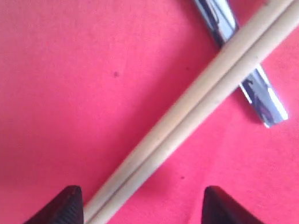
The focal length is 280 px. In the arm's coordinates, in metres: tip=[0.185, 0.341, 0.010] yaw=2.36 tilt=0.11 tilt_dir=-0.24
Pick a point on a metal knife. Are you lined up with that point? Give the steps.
Metal knife: at (249, 80)
Spot straight below the gripper: (147, 183)
Error right in the picture ≈ 0.038 m
Error up in the picture ≈ 0.051 m
Picture right, in the arm's axes = (cos(yaw), sin(yaw)) = (cos(2.36), sin(2.36)) = (-0.710, 0.704)
Picture up, in the arm's axes = (-sin(yaw), cos(yaw)) = (-0.704, -0.710)
Move = error right × picture right + error up × picture up = 0.038 × (-0.710, 0.704) + 0.051 × (-0.704, -0.710) = (-0.063, -0.009) m
New position = tip + move = (0.185, 0.341) + (-0.063, -0.009) = (0.122, 0.332) m
Length of the move = √((-0.063)² + (-0.009)²) = 0.064 m
Lined up (within 0.02 m)? 0.064 ≥ 0.02, so no
